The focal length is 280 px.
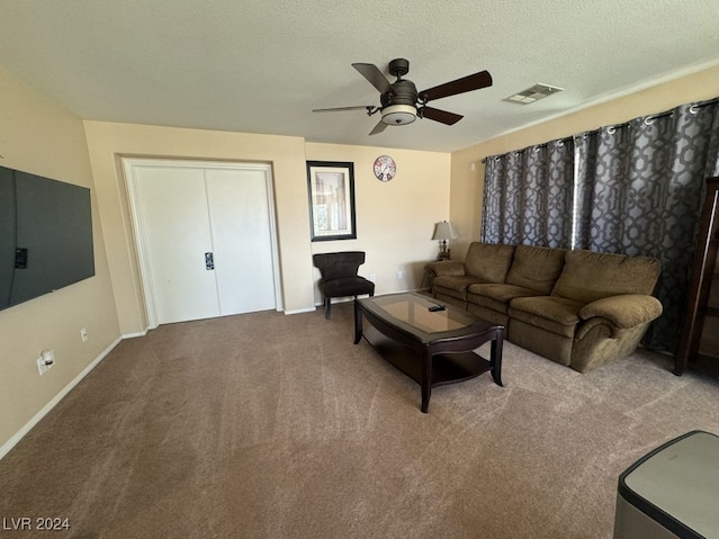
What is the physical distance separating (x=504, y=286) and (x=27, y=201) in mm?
4239

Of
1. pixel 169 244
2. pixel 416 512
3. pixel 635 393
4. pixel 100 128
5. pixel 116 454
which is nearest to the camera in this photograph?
pixel 416 512

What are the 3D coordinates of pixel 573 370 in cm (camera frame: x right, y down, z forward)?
(181, 86, 240)

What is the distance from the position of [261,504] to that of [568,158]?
159 inches

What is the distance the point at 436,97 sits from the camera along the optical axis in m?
1.97

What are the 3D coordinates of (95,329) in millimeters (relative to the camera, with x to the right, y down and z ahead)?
(-2607, 589, 2790)

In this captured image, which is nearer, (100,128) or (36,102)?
(36,102)

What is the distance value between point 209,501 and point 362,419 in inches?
36.1

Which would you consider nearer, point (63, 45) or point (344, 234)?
point (63, 45)

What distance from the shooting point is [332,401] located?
2089 millimetres

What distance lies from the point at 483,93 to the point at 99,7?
2.72m

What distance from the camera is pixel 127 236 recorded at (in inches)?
128

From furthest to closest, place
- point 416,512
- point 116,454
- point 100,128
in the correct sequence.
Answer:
point 100,128 → point 116,454 → point 416,512

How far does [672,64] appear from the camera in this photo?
7.24ft

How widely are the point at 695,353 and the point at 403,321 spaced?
2.31 metres

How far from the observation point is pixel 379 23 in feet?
5.32

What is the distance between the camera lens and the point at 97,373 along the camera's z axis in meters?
2.58

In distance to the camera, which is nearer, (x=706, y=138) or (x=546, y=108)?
(x=706, y=138)

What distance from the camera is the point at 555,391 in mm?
2122

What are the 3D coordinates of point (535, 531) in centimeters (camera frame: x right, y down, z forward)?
(74, 110, 119)

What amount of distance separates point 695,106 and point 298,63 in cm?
309

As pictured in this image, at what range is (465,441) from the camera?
1675mm

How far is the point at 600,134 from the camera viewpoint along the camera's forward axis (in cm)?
280
